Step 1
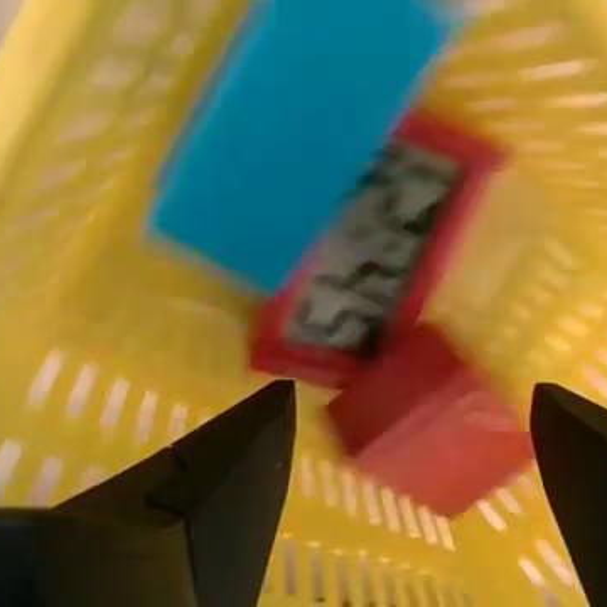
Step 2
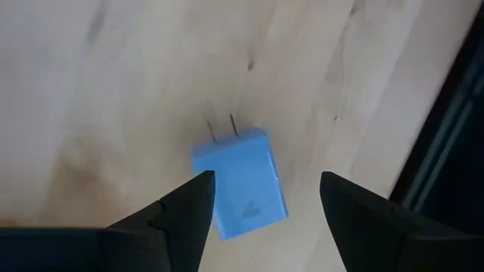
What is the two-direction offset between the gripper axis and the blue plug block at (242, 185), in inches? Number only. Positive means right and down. [-0.4, 0.8]
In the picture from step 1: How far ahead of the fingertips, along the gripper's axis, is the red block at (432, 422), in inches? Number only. 0.8
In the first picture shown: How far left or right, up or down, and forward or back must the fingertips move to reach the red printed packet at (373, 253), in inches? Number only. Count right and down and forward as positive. [-0.3, -1.0, 1.0]
